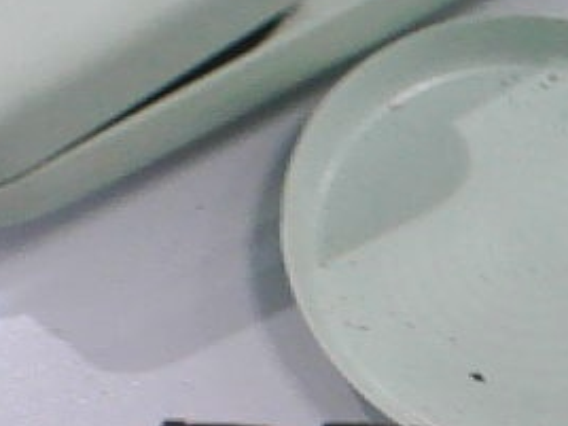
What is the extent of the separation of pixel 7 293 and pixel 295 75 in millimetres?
135

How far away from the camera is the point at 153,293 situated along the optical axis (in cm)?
38.8

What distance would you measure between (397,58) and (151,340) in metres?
0.145

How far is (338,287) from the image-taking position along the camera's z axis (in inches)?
14.99

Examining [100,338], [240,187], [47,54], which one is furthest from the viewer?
[240,187]

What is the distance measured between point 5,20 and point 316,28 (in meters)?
0.108

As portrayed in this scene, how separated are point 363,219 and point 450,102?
6.3 centimetres

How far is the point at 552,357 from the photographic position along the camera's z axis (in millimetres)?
363

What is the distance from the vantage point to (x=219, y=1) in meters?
0.332

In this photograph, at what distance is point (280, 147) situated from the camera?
1.365 ft

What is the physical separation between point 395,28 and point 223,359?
14.3 centimetres

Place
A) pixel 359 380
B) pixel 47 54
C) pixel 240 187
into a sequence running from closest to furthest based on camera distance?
pixel 47 54 < pixel 359 380 < pixel 240 187

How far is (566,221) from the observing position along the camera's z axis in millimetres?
389

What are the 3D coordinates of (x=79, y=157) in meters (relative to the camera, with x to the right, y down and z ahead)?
(-0.068, -0.018, 0.349)

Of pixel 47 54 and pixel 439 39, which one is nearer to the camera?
pixel 47 54

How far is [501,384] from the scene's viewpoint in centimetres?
35.9

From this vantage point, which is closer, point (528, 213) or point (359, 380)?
point (359, 380)

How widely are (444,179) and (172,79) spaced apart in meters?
0.114

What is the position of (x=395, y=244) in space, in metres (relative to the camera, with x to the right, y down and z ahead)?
(0.042, 0.012, 0.388)

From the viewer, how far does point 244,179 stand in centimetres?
41.0

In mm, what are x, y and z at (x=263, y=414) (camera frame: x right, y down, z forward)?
(-7, 71, 364)

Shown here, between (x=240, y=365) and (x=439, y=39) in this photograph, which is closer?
(x=240, y=365)

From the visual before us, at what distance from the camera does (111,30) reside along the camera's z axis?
1.057 feet
